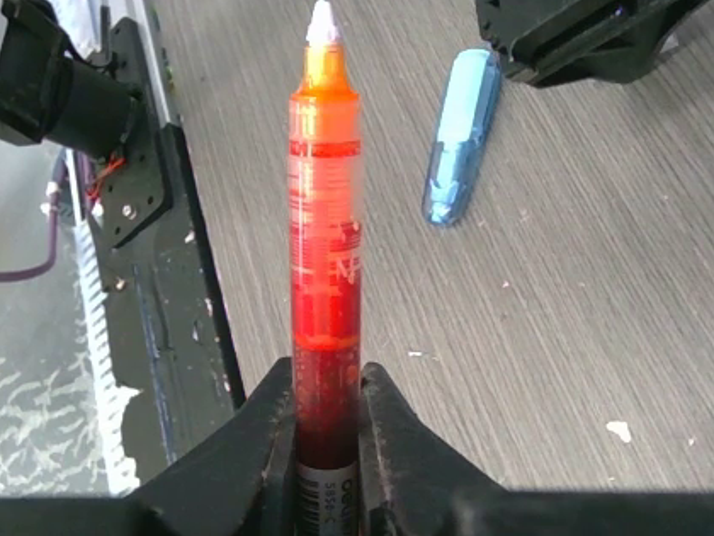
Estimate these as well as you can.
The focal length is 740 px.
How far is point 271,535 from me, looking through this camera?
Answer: around 8 centimetres
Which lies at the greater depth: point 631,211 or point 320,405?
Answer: point 631,211
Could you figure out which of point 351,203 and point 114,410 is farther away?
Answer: point 114,410
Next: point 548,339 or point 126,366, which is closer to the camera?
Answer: point 548,339
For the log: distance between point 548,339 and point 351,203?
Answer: around 24 centimetres
